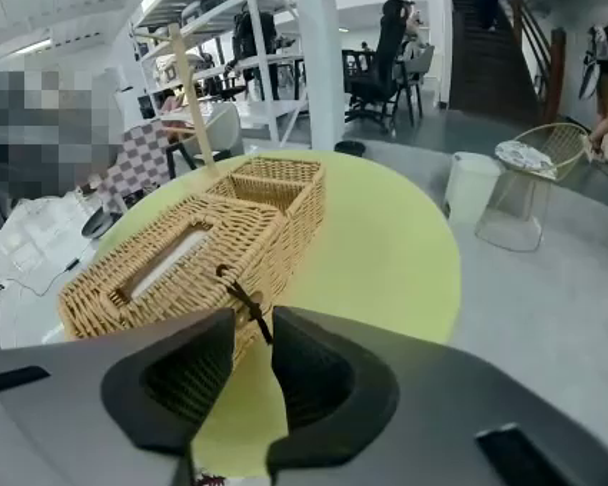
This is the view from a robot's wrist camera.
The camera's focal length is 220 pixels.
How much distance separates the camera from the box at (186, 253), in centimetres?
15.0 cm.
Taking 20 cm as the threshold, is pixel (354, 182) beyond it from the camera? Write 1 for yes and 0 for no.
1
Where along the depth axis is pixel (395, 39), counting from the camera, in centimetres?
128.8 cm.
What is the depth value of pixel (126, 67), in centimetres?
286.4 cm.
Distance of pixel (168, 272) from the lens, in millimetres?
137 mm.
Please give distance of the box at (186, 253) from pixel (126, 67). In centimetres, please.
620.5 cm.
